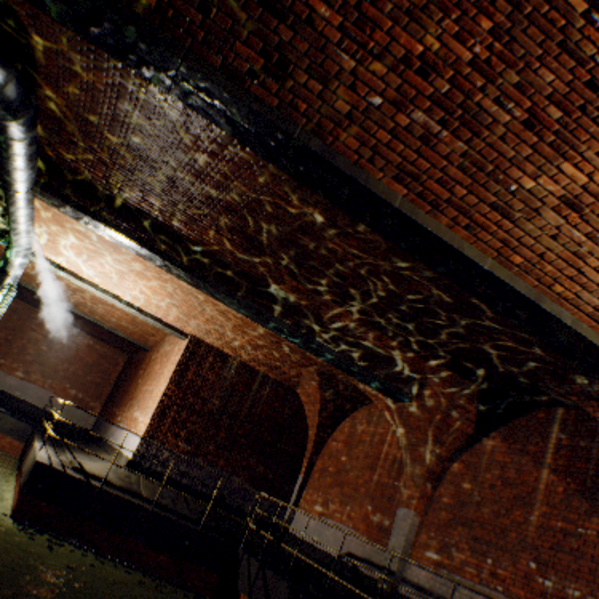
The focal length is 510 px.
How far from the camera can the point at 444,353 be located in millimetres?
9600

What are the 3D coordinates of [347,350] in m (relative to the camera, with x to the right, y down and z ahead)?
(0.89, 1.05, 10.55)

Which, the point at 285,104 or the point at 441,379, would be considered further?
the point at 441,379

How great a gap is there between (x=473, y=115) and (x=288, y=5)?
176 cm

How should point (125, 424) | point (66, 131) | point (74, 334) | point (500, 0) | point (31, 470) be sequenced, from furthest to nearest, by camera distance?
point (74, 334), point (125, 424), point (31, 470), point (66, 131), point (500, 0)

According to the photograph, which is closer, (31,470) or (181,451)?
(31,470)

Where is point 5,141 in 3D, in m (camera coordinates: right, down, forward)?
(-4.04, -2.17, 6.53)

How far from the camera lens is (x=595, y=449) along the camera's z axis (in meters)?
9.01

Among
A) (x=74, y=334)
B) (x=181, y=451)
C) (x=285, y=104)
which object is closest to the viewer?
(x=285, y=104)

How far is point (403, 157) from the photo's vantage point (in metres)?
5.03

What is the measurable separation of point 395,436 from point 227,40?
10.7 metres

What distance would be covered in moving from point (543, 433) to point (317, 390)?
6.05 metres

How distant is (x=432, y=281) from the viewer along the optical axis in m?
7.09

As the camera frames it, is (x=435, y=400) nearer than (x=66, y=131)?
No

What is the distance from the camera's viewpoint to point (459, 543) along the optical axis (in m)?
10.0

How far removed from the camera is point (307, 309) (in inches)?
380

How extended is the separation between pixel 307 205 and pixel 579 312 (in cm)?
328

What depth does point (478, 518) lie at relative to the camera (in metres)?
9.98

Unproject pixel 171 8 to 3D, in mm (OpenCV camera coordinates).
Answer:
(-1099, -2449, 4258)

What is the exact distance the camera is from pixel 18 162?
7130 mm

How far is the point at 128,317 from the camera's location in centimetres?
1689

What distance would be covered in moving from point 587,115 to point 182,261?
6660 millimetres

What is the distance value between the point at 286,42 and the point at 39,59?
11.6 feet
